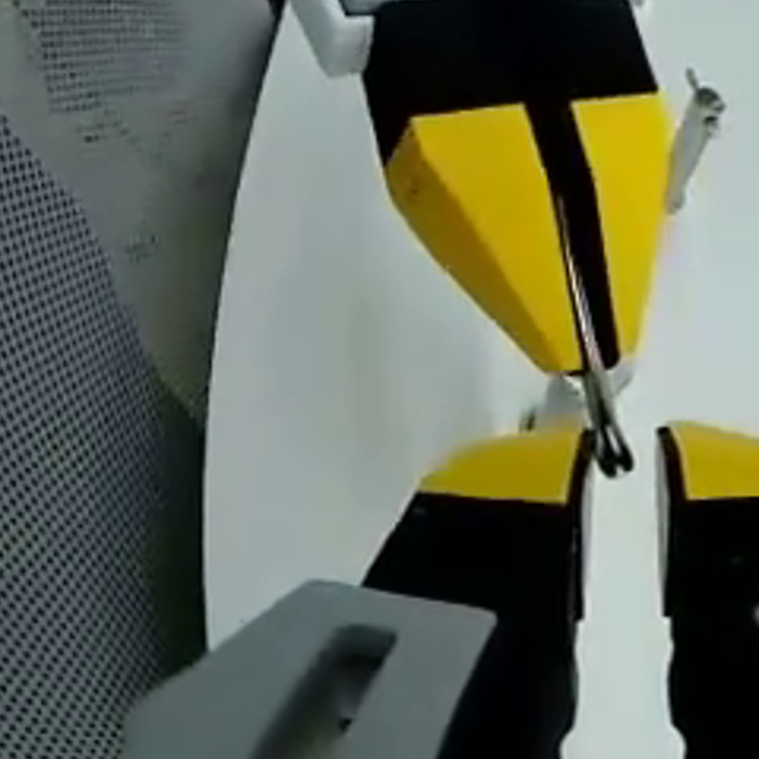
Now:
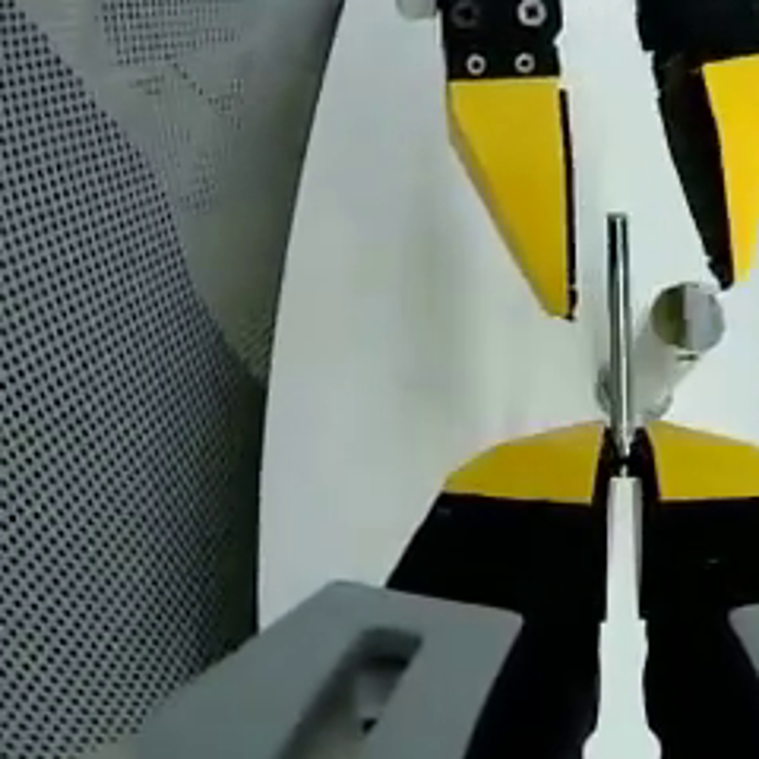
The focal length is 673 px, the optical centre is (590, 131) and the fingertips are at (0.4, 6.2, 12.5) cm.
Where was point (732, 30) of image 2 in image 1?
[603, 70]
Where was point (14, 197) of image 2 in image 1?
out of view
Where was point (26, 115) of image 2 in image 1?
out of view
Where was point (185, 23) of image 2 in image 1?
[120, 71]
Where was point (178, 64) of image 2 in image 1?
[113, 112]
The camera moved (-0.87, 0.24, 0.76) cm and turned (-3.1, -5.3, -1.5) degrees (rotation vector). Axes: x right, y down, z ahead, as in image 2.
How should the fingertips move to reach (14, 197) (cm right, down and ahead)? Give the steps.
Same point in image 1: out of view, so can't triangulate
Depth by eye ≈ 13.5 cm
Right of the camera ≈ -16.0 cm
Down from the camera ≈ 1.8 cm
From the fingertips = (right, down, depth) − fingertips = (-16.0, 1.8, 13.5) − (0.4, 6.2, 12.5) = (-16.4, -4.4, 1.0) cm
Between the fingers? no
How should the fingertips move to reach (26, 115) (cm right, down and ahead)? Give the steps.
Same point in image 1: out of view, so can't triangulate
Depth by eye ≈ 14.2 cm
Right of the camera ≈ -16.1 cm
Down from the camera ≈ -0.5 cm
From the fingertips = (right, down, depth) − fingertips = (-16.1, -0.5, 14.2) − (0.4, 6.2, 12.5) = (-16.5, -6.7, 1.7) cm
Between the fingers? no
